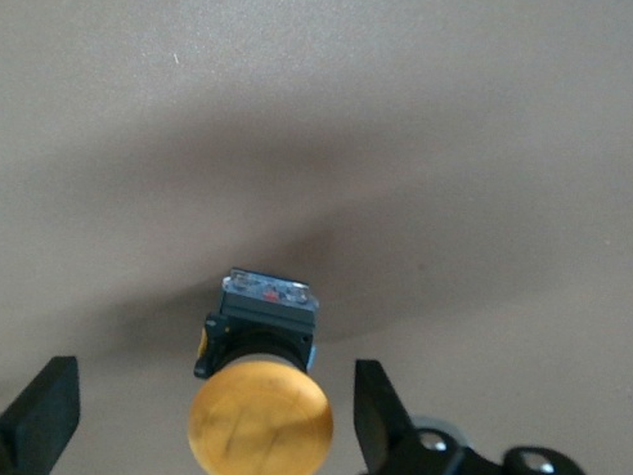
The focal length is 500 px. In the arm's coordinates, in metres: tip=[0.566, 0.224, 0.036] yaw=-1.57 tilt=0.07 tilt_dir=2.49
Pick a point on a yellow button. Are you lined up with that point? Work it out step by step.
Yellow button: pixel (260, 430)
Going straight down, the gripper lands at: (221, 375)
Error right in the image ~ 0.014 m
Error up in the image ~ 0.005 m (as if seen from straight overhead; perspective puts the point's pixel below the landing spot)
Image right, in the arm's axes = (cos(yaw), sin(yaw)) = (cos(-1.57), sin(-1.57)) = (0.001, -1.000)
Image up, in the arm's axes = (-sin(yaw), cos(yaw)) = (1.000, 0.001)
Move = error right * image right + error up * image up = 0.014 * (0.001, -1.000) + 0.005 * (1.000, 0.001) = (0.005, -0.014) m
New position = tip + move = (0.566, 0.224) + (0.005, -0.014) = (0.571, 0.210) m
Length of the move = sqrt(0.005**2 + (-0.014)**2) = 0.015 m
Lined up (within 0.02 m)? 0.015 < 0.02, so yes
